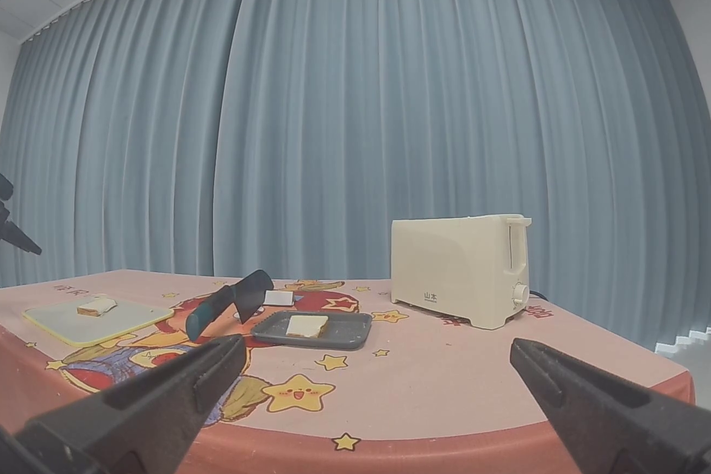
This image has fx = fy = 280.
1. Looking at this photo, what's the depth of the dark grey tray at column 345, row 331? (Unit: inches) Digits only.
14.5
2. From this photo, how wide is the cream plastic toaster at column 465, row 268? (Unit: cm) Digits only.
14.8
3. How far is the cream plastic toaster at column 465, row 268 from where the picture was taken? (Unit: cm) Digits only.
39.5
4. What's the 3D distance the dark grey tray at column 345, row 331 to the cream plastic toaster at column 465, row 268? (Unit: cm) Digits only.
19.0
